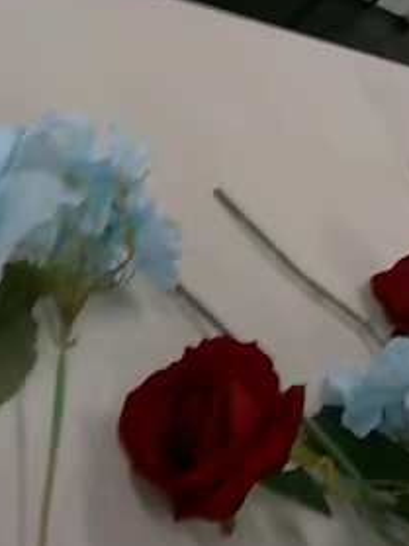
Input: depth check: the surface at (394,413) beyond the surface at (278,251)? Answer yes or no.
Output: no
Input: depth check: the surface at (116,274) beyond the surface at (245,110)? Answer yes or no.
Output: no
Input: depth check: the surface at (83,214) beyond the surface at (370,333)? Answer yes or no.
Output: no
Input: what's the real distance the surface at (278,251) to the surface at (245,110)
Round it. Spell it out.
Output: six inches
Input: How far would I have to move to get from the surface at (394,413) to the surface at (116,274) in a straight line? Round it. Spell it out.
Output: eight inches
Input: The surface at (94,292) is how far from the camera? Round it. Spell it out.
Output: sixteen inches
